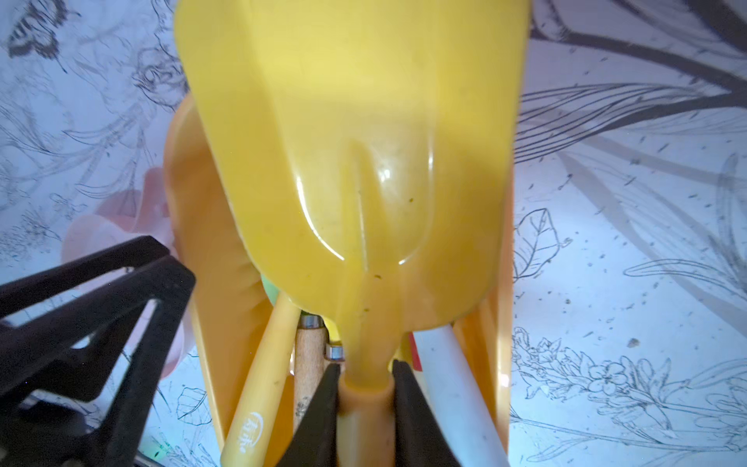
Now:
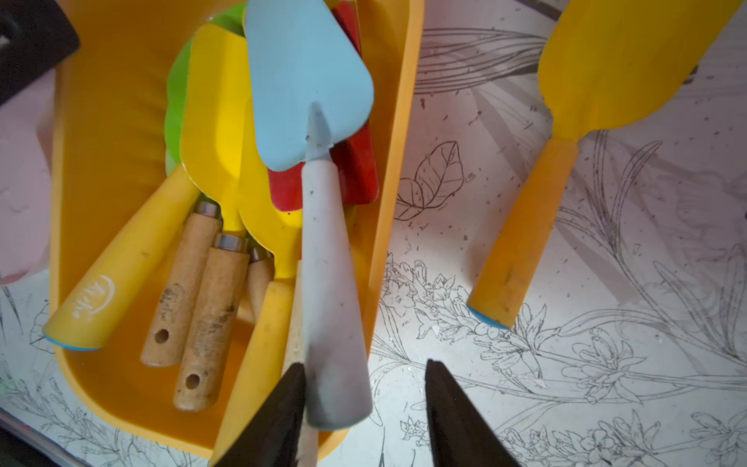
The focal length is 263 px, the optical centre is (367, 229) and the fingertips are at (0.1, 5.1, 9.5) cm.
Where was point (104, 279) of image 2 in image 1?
[254, 415]
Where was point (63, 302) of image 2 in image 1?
[227, 436]
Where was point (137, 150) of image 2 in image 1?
[242, 285]
